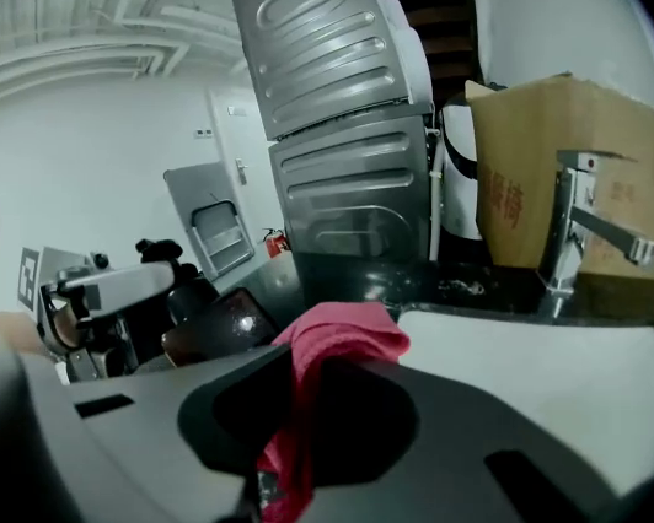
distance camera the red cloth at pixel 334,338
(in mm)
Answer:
97 mm
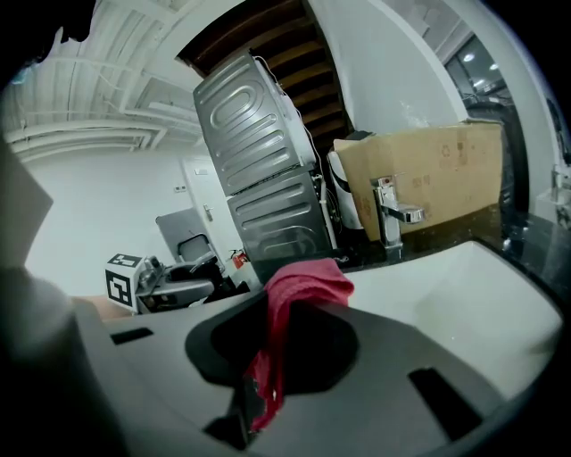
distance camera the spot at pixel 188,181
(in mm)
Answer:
2026 mm
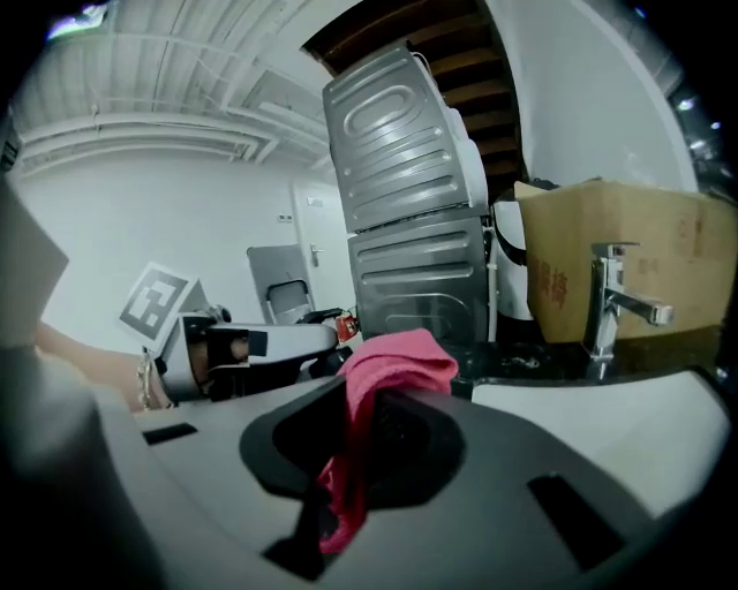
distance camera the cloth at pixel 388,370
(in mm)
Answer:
95 mm
